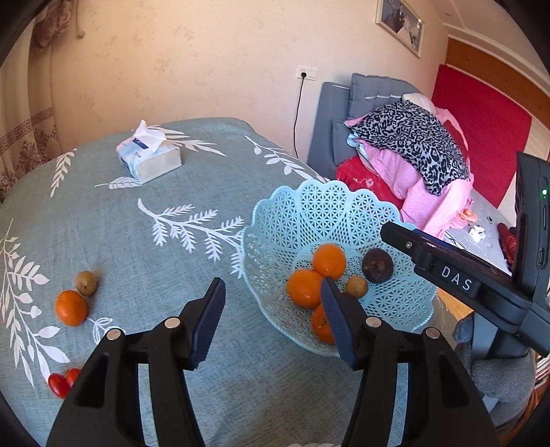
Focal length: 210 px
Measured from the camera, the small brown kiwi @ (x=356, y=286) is 19.6 cm away.
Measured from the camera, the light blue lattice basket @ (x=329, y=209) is 27.4 cm away.
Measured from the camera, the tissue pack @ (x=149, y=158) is 29.4 cm away.
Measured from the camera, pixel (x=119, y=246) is 21.8 cm away.
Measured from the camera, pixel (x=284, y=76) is 109.2 cm away.
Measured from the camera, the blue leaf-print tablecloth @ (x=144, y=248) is 22.4 cm away.
